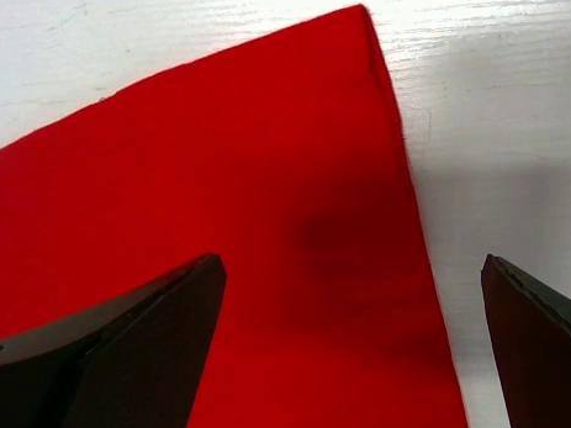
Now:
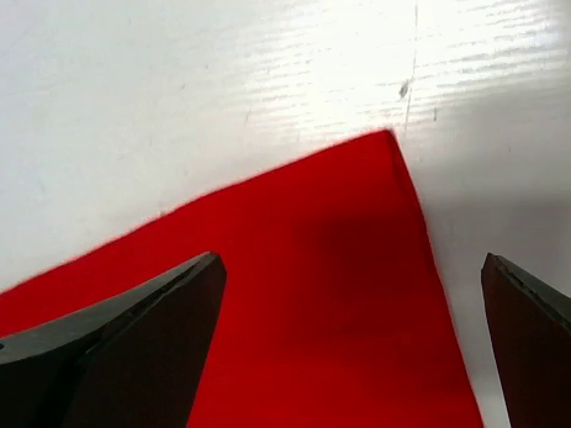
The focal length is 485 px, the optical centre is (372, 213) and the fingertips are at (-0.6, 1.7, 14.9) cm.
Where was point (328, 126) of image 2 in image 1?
[296, 0]
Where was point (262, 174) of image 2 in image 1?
[218, 53]
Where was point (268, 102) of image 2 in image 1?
out of view
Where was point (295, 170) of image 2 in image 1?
[257, 52]
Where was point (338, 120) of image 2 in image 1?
out of view
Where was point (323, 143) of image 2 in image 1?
[291, 20]
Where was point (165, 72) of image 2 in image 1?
out of view
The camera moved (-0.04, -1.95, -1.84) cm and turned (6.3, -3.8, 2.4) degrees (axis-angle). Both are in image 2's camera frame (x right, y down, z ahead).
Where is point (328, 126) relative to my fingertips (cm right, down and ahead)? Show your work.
Same point in image 1: (296, 0)
Lens distortion: small
Corrected for the turn = (296, 0) rotated by (-6.3, 3.8, -2.4) degrees = (324, 65)
Disparity in y = 65 - 126 = -61 px
Pixels from centre = 65 - 213 = -148 px
Depth = (focal length * move down - pixels from centre * move ahead) / disparity = (485 * (-1.95) - (-148) * (-1.84)) / (-61) = (-945.75 - 272.32) / (-61) = -1218.07 / (-61) = 20.0 cm
Right of the camera = (x - centre x) * depth / focal length = (328 - 372) * 20.0 / 485 = -1.8 cm
Down from the camera = (y - centre y) * depth / focal length = (126 - 213) * 20.0 / 485 = -3.6 cm
Offset = (right, down, depth) - fingertips = (-1.8, -3.6, 20.0) - (-0.6, 1.7, 14.9) = (-1.2, -5.3, 5.1) cm
Would closing now pinch that exact spot? no
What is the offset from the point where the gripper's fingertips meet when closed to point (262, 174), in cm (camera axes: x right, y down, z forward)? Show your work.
Same point in image 1: (218, 53)
Lens distortion: small
Corrected for the turn = (218, 53) rotated by (-6.3, 3.8, -2.4) degrees = (251, 118)
Disparity in y = 118 - 174 = -56 px
Pixels from centre = 118 - 213 = -95 px
Depth = (focal length * move down - pixels from centre * move ahead) / disparity = (485 * (-1.95) - (-95) * (-1.84)) / (-56) = (-945.75 - 174.8) / (-56) = -1120.55 / (-56) = 20.0 cm
Right of the camera = (x - centre x) * depth / focal length = (262 - 372) * 20.0 / 485 = -4.5 cm
Down from the camera = (y - centre y) * depth / focal length = (174 - 213) * 20.0 / 485 = -1.6 cm
Offset = (right, down, depth) - fingertips = (-4.5, -1.6, 20.0) - (-0.6, 1.7, 14.9) = (-3.9, -3.3, 5.1) cm
Would closing now pinch that exact spot? no
